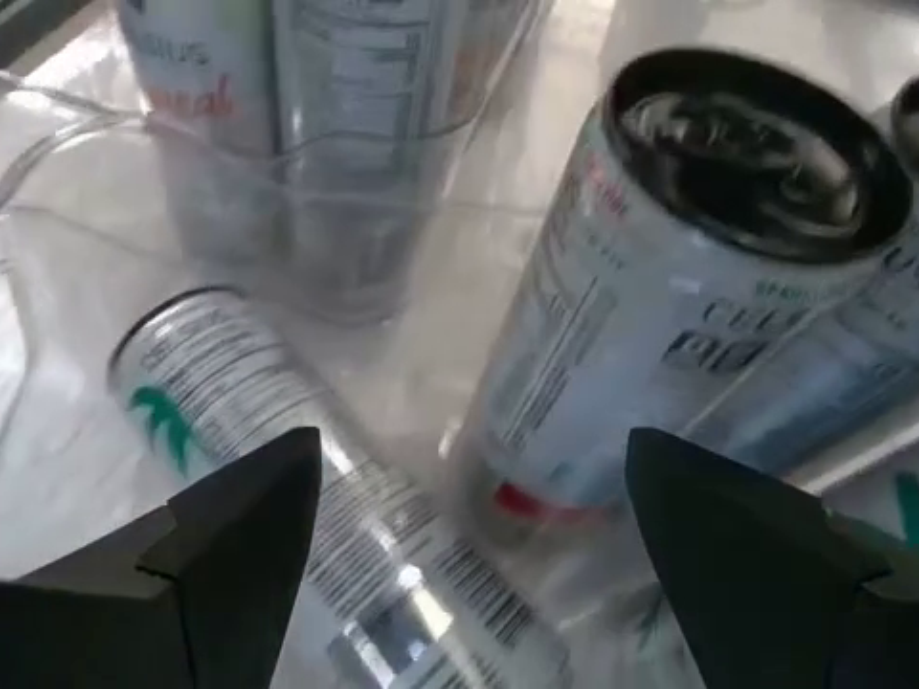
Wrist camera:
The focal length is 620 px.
Side offset from my fingertips to the soda can near (726, 217)? Use a full sentence.
I need to move sideways to line up with the soda can near (726, 217), and the move is 3.8 cm to the right.
distance from camera to the soda can near (726, 217)? Use a full sentence.
The range from the camera to the soda can near (726, 217) is 9.9 cm.
